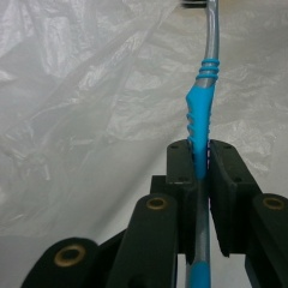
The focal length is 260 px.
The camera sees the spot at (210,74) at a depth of 3.5 in.
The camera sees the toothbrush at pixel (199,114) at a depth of 3.6 in.
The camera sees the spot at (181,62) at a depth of 8.8 in.
